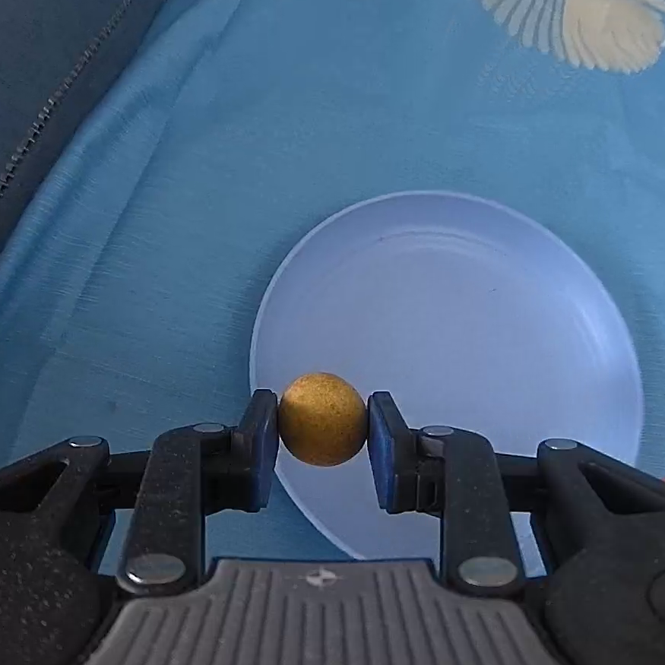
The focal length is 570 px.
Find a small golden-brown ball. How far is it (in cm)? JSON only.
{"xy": [322, 413], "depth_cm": 12.9}
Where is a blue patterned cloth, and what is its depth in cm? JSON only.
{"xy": [343, 45], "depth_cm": 36.9}
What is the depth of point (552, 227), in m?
0.329
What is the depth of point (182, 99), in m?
0.327
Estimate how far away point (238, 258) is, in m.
0.286
